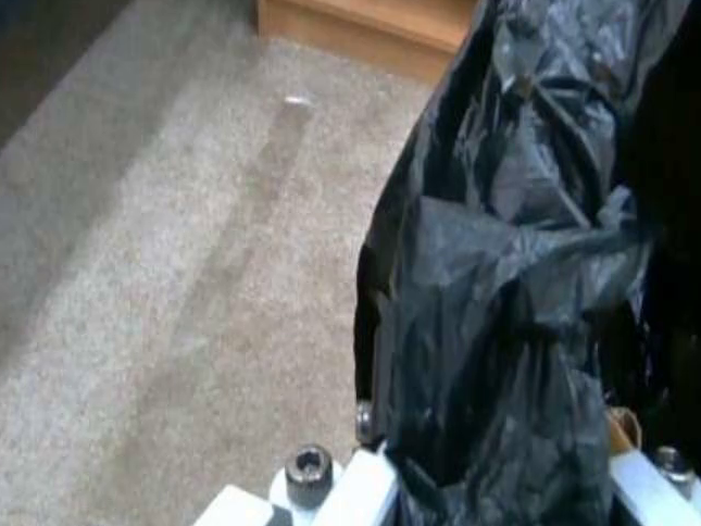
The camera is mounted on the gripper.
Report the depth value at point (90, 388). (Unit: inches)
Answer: Roughly 21.5 inches.
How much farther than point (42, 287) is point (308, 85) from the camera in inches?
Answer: Roughly 10.6 inches.
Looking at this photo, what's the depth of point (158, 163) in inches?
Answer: Roughly 29.2 inches.
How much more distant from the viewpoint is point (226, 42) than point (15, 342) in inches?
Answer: Roughly 13.9 inches.
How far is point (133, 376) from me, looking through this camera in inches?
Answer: Roughly 22.0 inches.
